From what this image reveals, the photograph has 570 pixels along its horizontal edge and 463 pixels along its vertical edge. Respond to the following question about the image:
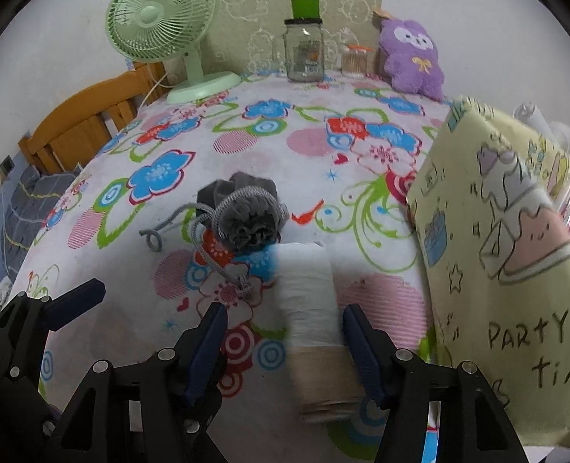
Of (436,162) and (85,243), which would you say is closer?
(436,162)

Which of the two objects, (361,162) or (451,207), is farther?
(361,162)

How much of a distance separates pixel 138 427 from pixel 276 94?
445mm

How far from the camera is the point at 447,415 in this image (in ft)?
0.146

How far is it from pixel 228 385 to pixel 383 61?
62.4 cm

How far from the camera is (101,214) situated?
20.0cm

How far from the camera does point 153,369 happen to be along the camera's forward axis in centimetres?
6.0

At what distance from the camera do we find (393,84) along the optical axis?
375 mm

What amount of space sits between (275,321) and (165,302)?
0.073m

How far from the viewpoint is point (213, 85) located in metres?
0.397

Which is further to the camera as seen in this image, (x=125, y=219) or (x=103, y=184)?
(x=103, y=184)

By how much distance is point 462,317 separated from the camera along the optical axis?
77mm

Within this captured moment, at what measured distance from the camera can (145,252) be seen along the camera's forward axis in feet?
0.530

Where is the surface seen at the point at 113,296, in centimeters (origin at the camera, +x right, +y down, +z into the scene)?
(-12.9, 4.6, 13.8)

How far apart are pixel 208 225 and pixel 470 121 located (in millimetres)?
161

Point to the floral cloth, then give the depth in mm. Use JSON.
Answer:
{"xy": [324, 146], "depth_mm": 231}

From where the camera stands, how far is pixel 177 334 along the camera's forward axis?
12.0 cm

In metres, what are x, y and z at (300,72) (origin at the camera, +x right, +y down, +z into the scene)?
(0.029, -0.307, 0.379)
